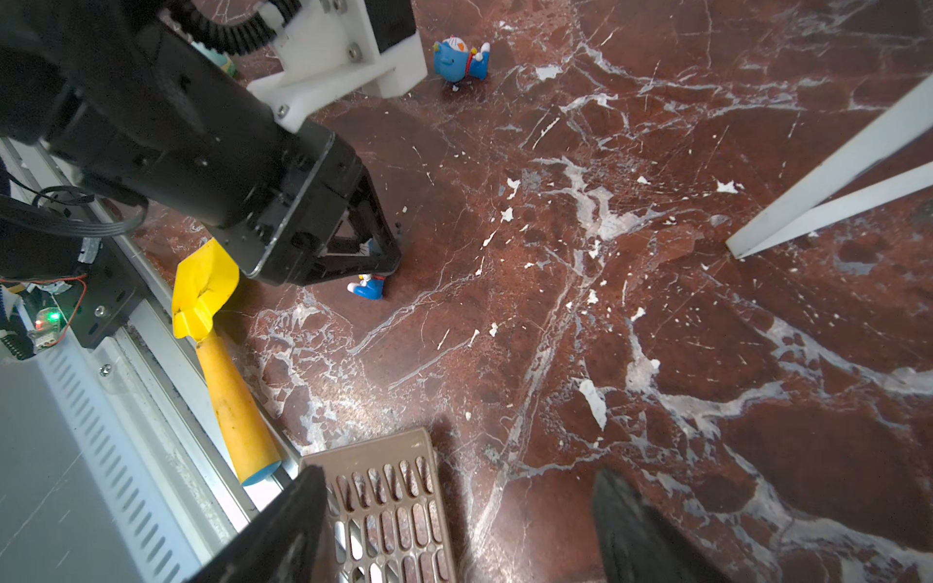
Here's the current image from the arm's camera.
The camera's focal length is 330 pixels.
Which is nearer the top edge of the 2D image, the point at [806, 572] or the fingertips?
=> The fingertips are closer to the top edge than the point at [806, 572].
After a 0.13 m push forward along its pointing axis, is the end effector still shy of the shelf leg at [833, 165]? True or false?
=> False.
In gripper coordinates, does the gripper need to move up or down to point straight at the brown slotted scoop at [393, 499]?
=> To aim directly at the brown slotted scoop at [393, 499], the end effector must shift, in its own frame, down.
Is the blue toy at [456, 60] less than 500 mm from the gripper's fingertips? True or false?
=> True.
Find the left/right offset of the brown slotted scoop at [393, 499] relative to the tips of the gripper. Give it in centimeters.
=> For the brown slotted scoop at [393, 499]: 3.6 cm to the left.
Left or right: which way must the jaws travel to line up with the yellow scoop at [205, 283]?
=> Left.
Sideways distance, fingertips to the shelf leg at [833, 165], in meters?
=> Probably 0.152 m to the right.
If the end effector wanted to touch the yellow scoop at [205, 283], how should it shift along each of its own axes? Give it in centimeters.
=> Using the gripper's own axes, the move from the fingertips to the yellow scoop at [205, 283] is 19.2 cm to the left, 2.2 cm down and 17.4 cm forward.
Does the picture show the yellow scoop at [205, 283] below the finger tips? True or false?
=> False.
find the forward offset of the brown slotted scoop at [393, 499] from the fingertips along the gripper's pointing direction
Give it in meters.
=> Something like 0.068 m.
